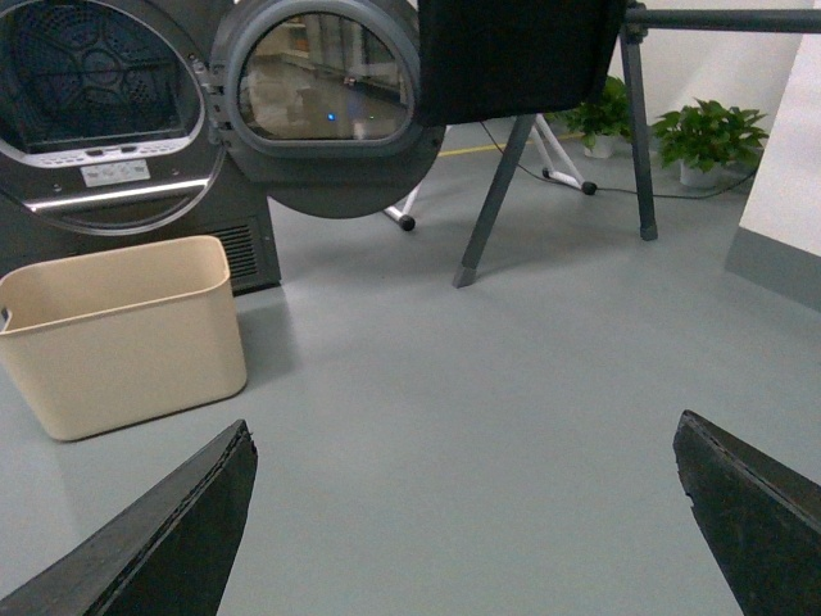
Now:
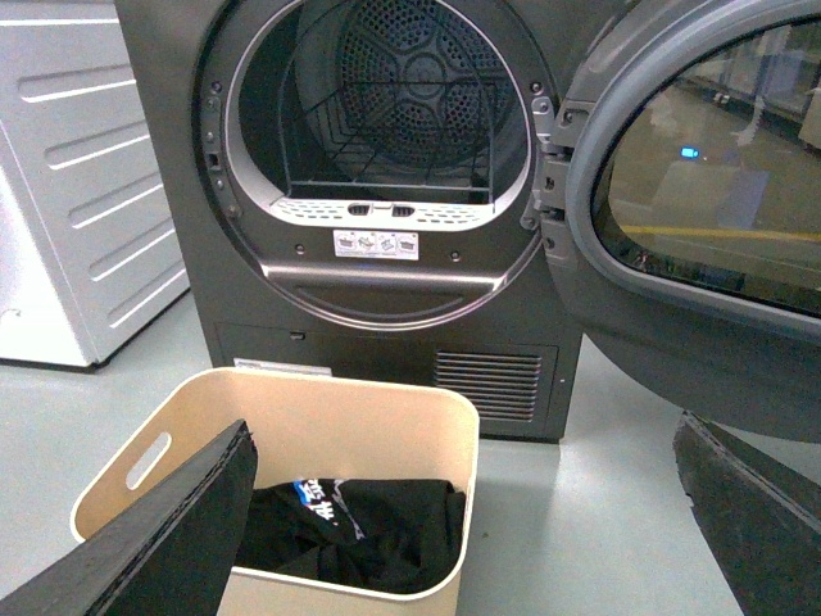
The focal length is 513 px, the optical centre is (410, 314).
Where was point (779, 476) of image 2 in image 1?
on the gripper
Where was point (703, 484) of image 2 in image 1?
on the gripper
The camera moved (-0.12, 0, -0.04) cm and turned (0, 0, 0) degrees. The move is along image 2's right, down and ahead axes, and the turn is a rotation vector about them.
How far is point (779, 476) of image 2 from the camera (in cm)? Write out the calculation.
Same point in image 1: it moves with the camera, so can't triangulate
Estimated depth ~ 7.8 cm
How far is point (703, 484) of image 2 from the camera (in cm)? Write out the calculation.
Same point in image 1: it moves with the camera, so can't triangulate
Estimated depth ~ 9.0 cm
